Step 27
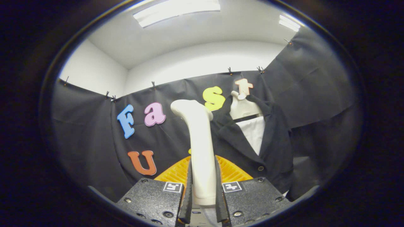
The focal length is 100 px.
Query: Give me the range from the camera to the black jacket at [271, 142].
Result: 0.303 m
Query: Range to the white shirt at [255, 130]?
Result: 0.339 m
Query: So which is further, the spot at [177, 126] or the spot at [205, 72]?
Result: The spot at [205, 72]
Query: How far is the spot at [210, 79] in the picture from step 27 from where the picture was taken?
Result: 0.939 m
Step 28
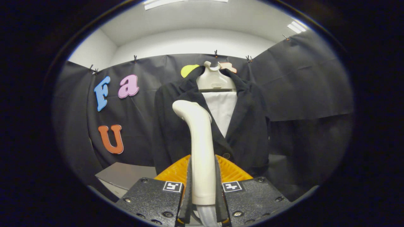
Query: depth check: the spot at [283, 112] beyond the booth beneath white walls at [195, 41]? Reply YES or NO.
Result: NO
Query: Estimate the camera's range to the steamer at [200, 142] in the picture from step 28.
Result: 0.126 m
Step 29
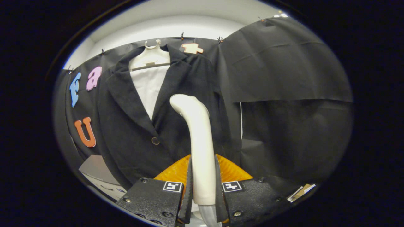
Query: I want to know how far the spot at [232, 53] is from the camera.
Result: 0.703 m
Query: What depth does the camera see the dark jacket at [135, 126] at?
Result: 0.202 m
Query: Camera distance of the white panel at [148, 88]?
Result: 0.228 m
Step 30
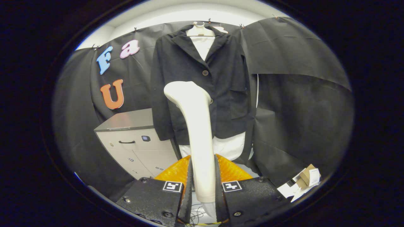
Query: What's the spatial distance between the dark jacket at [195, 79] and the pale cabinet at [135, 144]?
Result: 0.473 m
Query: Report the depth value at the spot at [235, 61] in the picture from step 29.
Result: 0.699 m
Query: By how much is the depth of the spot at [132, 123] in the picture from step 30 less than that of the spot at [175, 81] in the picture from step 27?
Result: 0.457 m
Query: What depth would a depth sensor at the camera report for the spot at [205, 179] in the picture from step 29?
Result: 0.087 m
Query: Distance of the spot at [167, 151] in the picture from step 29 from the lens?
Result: 0.230 m
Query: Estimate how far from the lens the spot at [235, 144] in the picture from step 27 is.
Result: 0.303 m
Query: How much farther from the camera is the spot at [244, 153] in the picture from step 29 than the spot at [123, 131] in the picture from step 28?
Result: 0.282 m
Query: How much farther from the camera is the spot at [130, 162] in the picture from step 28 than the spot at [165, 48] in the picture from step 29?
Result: 0.327 m
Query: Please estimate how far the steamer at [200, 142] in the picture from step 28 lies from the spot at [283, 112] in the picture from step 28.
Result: 0.782 m
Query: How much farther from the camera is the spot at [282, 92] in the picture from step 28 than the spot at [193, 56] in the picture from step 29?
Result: 0.323 m
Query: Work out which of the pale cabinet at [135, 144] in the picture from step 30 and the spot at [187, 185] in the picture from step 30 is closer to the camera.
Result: The spot at [187, 185] in the picture from step 30
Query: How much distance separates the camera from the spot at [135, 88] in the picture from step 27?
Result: 1.119 m
